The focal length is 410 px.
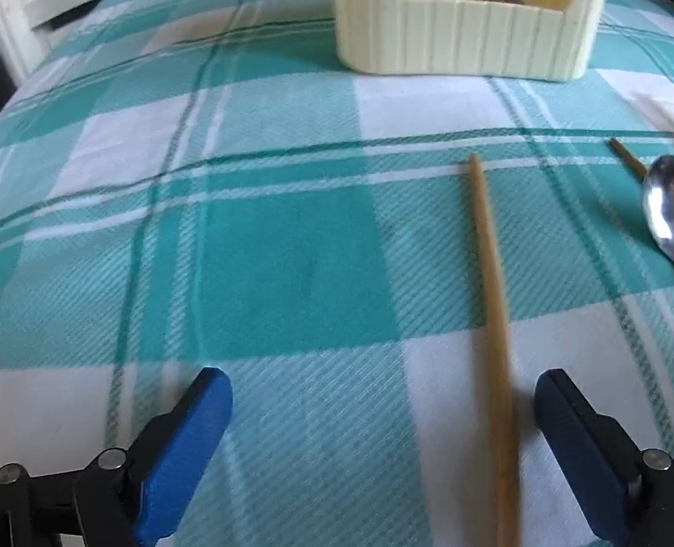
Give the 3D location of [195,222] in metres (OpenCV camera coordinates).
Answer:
(-0.059, -0.021, 0.163)

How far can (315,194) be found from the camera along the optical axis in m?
0.166

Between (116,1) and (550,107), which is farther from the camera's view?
(116,1)

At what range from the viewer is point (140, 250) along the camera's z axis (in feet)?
0.518

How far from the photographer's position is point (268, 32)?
0.271 meters

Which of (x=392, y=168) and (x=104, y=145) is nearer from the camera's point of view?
(x=392, y=168)

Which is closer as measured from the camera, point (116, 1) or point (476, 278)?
point (476, 278)

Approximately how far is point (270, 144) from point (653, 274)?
7.05 inches

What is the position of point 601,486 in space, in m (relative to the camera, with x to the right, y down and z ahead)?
(0.053, 0.045, 0.064)

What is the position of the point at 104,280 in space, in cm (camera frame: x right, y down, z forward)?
(-9.7, 0.3, 15.1)

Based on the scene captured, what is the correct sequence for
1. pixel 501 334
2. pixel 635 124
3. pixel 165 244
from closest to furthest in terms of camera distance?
pixel 501 334 → pixel 165 244 → pixel 635 124

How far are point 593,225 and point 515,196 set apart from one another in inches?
1.40

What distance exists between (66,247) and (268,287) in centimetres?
10.9

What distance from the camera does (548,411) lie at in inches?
3.78

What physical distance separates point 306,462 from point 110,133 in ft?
0.721

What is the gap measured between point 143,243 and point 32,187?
121 mm

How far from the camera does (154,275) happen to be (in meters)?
0.150

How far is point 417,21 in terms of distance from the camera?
0.611ft

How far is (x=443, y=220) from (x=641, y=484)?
4.57 inches

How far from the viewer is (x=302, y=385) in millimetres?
121

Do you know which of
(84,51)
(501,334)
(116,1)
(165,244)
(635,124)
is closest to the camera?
(501,334)

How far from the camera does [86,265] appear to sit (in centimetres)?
15.7

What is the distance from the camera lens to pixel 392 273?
0.462ft
